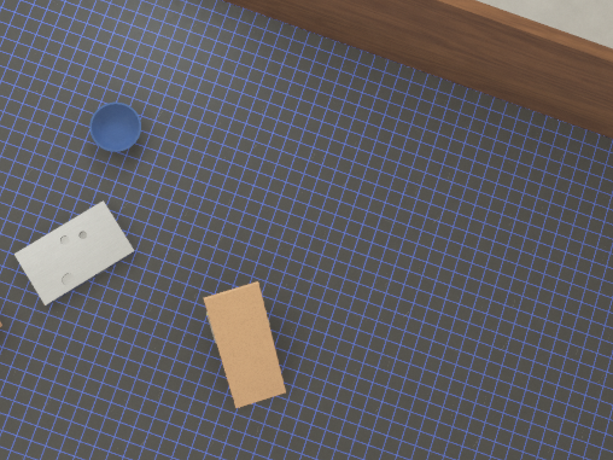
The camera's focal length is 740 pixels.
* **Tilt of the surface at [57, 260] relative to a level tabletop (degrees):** 0 degrees
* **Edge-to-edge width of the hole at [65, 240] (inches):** 0.6in
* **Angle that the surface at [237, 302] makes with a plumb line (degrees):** 55 degrees
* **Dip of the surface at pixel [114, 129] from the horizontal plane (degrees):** 0 degrees
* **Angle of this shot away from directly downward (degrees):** 12 degrees
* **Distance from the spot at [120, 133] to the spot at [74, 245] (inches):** 7.6in
